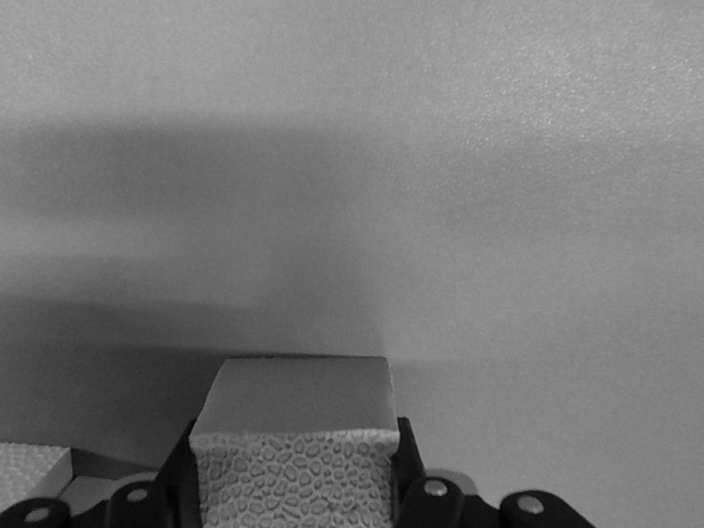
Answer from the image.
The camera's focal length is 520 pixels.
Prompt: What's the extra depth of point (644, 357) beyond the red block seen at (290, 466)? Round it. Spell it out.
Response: five centimetres

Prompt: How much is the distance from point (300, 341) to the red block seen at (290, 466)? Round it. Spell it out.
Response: six centimetres

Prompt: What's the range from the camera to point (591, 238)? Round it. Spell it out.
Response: seventeen centimetres

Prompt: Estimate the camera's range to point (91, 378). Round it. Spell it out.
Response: nineteen centimetres

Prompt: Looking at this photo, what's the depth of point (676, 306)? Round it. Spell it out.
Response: eighteen centimetres

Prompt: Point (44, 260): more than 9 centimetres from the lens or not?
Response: yes

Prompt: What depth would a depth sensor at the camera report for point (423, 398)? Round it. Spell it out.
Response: nineteen centimetres

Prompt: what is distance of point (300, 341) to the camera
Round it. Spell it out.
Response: nineteen centimetres

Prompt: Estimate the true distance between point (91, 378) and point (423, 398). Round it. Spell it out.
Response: thirteen centimetres

